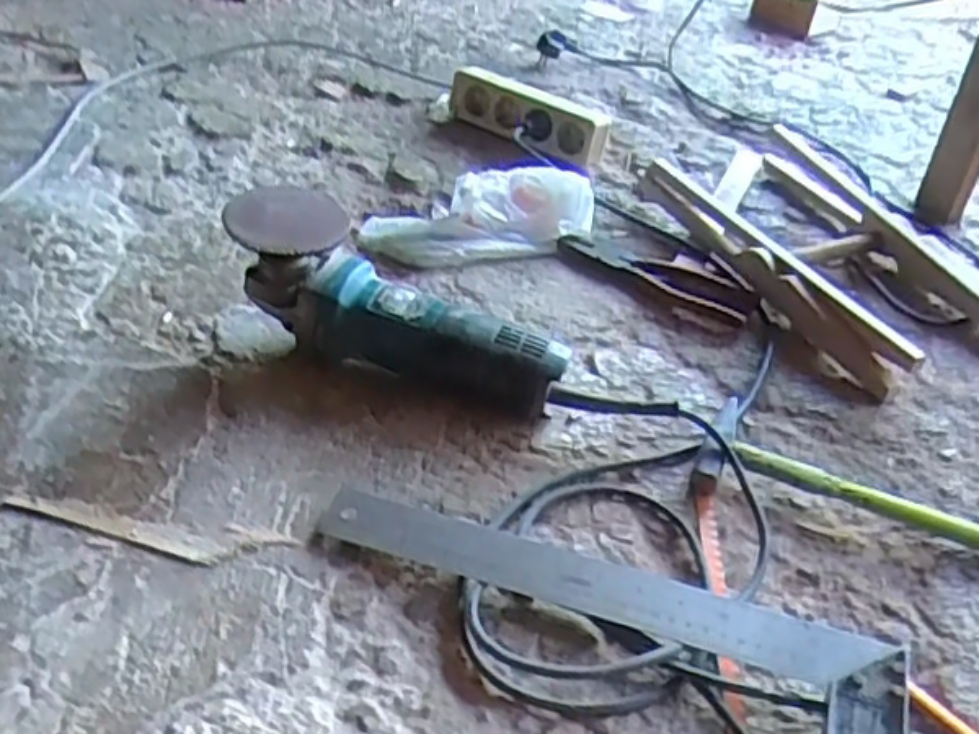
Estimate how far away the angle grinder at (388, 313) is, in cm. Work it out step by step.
Opposite edges: (223, 212), (542, 414)
True size: about 28.5 cm
Size in pixels = sqrt((542 - 223)^2 + (414 - 212)^2) = 378 px
Focal length: about 940 px
Depth = focal length * true size / size in pixels = 940 * 28.5 / 378 = 70.9 cm
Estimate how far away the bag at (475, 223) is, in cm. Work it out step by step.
Opposite edges: (355, 235), (593, 203)
True size: about 23.1 cm
Size in pixels = sqrt((593 - 355)^2 + (235 - 203)^2) = 240 px
Depth = focal length * true size / size in pixels = 940 * 23.1 / 240 = 90.5 cm
